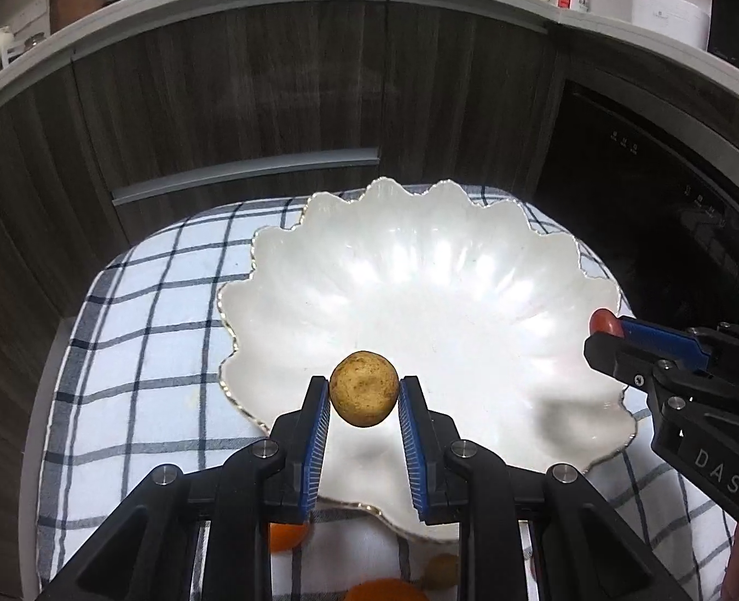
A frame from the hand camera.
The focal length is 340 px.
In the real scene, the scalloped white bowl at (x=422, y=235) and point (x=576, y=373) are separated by 7.0 inches, point to point.
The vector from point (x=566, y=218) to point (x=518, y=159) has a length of 7.3 inches.
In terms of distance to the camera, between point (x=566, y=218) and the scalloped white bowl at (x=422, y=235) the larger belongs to point (x=566, y=218).
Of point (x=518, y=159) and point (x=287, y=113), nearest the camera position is point (x=287, y=113).
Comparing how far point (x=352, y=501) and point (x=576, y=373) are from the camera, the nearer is point (x=352, y=501).
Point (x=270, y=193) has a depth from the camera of 25.5 inches.
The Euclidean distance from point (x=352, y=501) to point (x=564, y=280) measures 9.3 inches.
